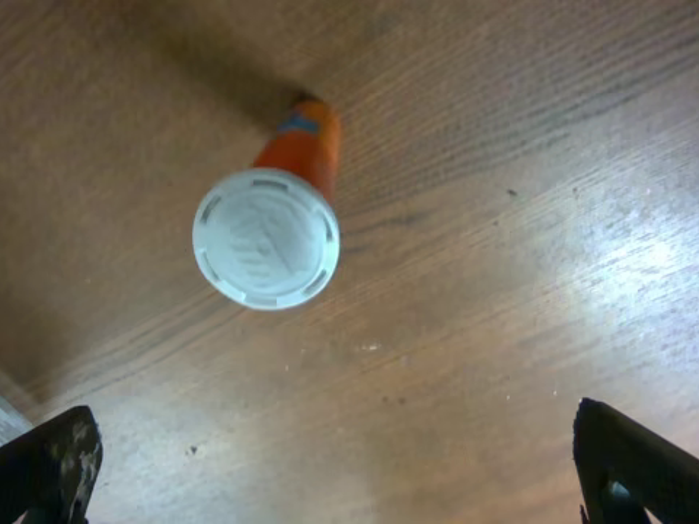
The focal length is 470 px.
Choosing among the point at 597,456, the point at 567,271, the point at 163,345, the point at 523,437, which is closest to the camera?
the point at 597,456

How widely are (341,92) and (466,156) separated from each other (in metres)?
0.069

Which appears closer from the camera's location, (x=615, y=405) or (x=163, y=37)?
(x=163, y=37)

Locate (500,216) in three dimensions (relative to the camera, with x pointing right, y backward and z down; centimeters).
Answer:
(7.8, -25.0, -2.4)

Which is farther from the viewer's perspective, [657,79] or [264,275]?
[657,79]

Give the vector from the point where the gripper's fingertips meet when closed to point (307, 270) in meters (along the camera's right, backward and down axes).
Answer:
(-0.004, -0.019, -0.033)

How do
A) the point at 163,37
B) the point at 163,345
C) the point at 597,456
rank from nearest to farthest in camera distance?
the point at 597,456 < the point at 163,37 < the point at 163,345

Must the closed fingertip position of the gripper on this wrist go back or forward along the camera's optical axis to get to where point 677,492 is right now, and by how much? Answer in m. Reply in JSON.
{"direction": "back", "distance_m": 0.024}

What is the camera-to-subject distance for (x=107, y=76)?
0.218 metres

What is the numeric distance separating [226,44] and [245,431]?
24.3cm

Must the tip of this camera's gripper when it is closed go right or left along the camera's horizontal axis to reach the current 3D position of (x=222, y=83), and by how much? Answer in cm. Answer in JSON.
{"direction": "left", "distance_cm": 5.4}

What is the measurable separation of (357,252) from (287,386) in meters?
0.105

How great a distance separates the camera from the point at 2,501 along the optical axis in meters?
0.065

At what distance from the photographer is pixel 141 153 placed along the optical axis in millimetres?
235

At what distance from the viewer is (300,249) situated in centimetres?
11.3

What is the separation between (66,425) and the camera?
0.081 m

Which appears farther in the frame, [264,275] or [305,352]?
[305,352]

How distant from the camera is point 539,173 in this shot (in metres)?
0.240

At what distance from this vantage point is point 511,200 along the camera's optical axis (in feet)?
0.808

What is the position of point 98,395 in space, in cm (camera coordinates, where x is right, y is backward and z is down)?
(-17.0, -30.9, 9.0)

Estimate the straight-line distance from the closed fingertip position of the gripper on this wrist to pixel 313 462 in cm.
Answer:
26.2

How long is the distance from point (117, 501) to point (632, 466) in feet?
1.285

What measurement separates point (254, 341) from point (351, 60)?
0.168m

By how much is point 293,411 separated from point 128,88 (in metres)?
0.216

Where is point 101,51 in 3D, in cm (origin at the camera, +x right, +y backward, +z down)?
(-11.7, -21.3, -9.9)

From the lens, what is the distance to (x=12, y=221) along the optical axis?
252 mm

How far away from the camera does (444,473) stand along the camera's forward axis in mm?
336
